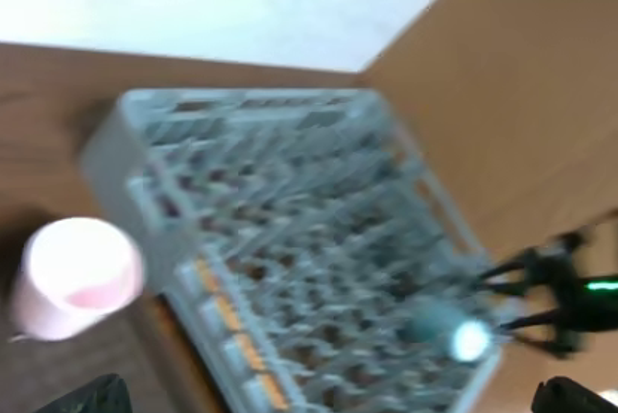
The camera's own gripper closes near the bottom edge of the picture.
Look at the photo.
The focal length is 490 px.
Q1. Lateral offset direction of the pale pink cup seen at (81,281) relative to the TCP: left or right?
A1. Going by the photo, left.

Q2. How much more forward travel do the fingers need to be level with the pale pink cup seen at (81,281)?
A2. 26.2 cm forward.

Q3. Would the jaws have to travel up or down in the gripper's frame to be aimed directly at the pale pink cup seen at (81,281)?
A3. Shift down.

